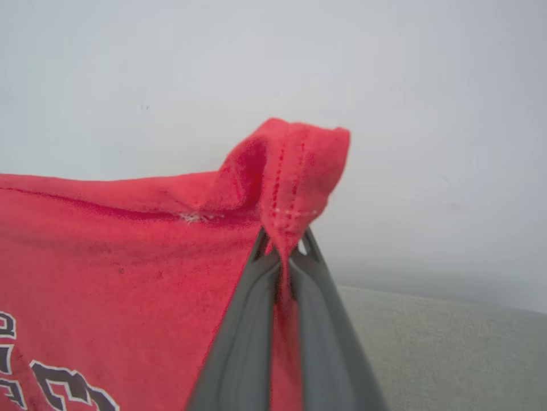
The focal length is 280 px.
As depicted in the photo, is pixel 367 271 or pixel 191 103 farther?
pixel 367 271

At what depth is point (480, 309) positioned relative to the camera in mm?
379

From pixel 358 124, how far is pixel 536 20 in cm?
23.9

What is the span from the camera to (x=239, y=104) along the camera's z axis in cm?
45.8

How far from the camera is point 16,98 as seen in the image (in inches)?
22.91

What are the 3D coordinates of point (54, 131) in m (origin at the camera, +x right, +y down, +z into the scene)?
(-0.477, -0.163, 0.604)

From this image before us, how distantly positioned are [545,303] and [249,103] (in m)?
0.681

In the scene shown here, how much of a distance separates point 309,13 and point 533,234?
50.4 centimetres

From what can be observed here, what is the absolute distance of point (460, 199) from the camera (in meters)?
0.448

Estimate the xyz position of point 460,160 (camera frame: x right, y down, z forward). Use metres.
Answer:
(0.287, -0.069, 0.414)

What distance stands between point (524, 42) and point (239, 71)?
0.378 meters

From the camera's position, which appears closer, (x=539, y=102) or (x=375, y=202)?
(x=539, y=102)

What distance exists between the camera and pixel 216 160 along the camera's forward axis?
53.0cm

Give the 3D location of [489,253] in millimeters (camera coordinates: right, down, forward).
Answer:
(394, 88, 489)

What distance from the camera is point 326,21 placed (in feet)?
1.185

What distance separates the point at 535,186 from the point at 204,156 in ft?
1.817

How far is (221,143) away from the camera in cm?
50.8

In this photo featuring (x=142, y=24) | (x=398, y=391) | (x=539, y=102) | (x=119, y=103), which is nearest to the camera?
(x=398, y=391)

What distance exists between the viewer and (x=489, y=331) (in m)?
0.347

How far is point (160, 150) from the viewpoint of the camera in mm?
555

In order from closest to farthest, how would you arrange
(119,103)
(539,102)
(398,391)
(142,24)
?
(398,391) → (539,102) → (142,24) → (119,103)

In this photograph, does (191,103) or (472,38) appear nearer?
(472,38)

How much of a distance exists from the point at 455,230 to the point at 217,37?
19.92 inches
